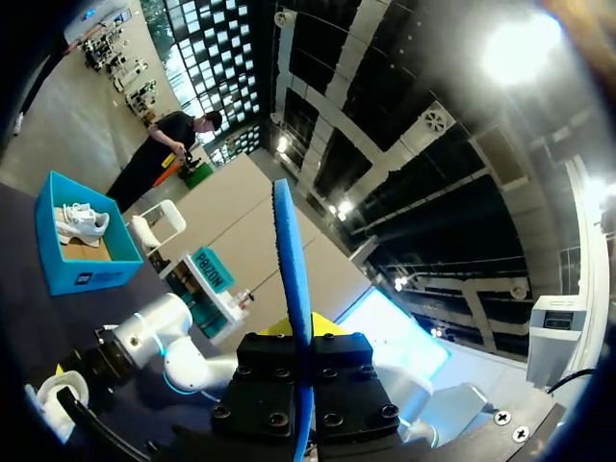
If you measured straight from pixel 185,212 to pixel 227,119 with a ruler, what would you get? Answer in a sentence. The estimated distance from pixel 227,119 to pixel 185,212 is 5.49 meters.
If you measured straight from pixel 400,166 to pixel 146,266 with a ruler, what would you get? Answer in a sentence. The estimated distance from pixel 146,266 to pixel 400,166 is 4.99 meters.
If you measured straight from pixel 233,129 to pixel 218,76 with a ruler, what would you get? Answer in a sentence. The estimated distance from pixel 218,76 to pixel 233,129 is 2.31 meters.
How far away does pixel 400,166 sit from the point where this was shot? Answer in a sentence. The distance from the camera to pixel 400,166 is 4.29 meters.
What is the depth separation between pixel 185,212 and pixel 233,129, the farther of the two? Answer in a sentence. Relative to pixel 185,212, pixel 233,129 is further back by 4.30 meters.
Work out how far pixel 218,76 is from the camera's viewpoint. Answer in a sentence. The camera's distance to pixel 218,76 comes out to 4.39 meters.
I'd like to know which is nearer the camera: pixel 196,285 or pixel 146,266. Answer in a sentence. In the comparison between pixel 196,285 and pixel 146,266, the closer to the camera is pixel 146,266.
